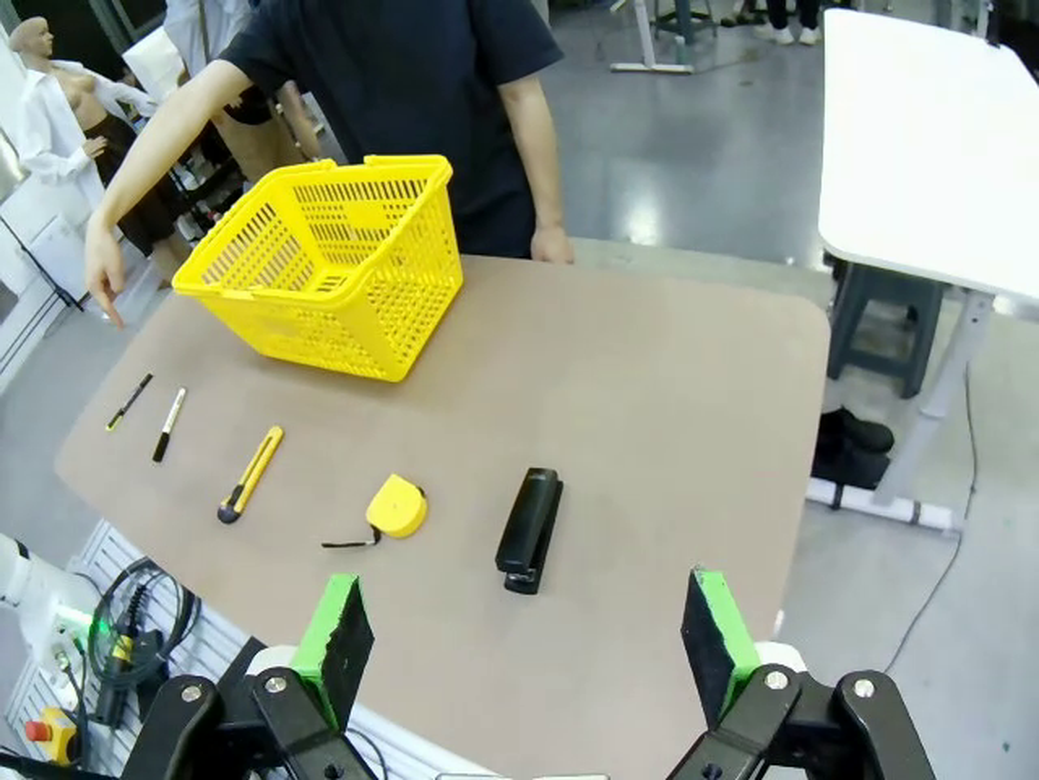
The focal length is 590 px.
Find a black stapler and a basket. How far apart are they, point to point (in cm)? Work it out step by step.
Black stapler: pixel (531, 520), depth ~ 53.2 cm
Basket: pixel (280, 268), depth ~ 84.4 cm
Offset in the image plane ~ 49.5 cm
Depth offset = 84.4 - 53.2 = 31.2 cm
Straight-line distance = sqrt(offset in the image plane**2 + depth offset**2) = sqrt(49.5**2 + 31.2**2) = 58.5 cm
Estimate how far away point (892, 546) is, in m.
1.28
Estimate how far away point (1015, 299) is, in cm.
58.9
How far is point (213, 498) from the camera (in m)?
0.71
